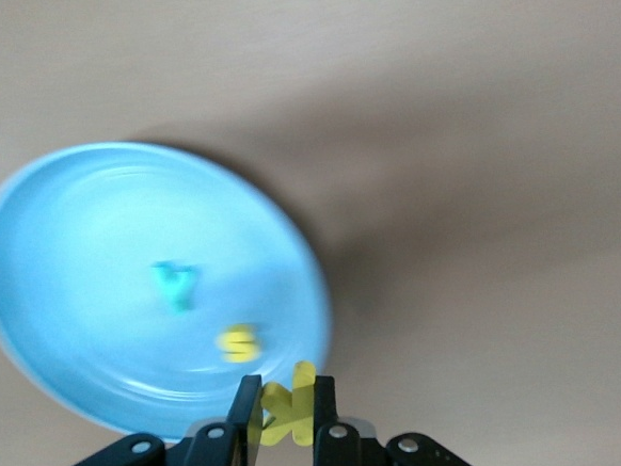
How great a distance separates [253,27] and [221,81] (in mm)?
30

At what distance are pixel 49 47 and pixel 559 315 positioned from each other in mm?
318

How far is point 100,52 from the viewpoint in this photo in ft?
0.689

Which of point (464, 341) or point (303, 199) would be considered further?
point (464, 341)

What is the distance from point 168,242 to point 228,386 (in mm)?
103

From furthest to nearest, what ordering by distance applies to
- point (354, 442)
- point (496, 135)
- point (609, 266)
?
point (609, 266) > point (496, 135) > point (354, 442)

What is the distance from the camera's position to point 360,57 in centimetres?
20.2

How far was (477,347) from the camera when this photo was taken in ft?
0.843

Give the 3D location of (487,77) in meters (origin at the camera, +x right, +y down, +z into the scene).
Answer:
(0.086, -0.076, 0.201)

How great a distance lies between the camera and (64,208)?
23.4cm

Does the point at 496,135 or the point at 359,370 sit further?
the point at 359,370

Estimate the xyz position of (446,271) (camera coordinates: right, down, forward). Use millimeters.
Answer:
(79, 22, 240)

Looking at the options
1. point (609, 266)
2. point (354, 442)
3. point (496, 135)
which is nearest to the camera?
point (354, 442)

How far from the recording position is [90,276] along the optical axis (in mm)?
251

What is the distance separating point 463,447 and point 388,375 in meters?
0.084

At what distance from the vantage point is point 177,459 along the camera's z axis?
0.111 m

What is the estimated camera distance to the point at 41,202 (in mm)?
229

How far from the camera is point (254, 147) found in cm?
22.1

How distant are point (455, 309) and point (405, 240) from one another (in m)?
0.056

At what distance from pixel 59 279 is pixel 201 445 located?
7.52 inches

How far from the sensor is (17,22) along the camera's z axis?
0.682 ft

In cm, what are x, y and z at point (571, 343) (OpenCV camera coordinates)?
(16.2, 6.9, 25.1)

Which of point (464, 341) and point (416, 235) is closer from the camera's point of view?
point (416, 235)
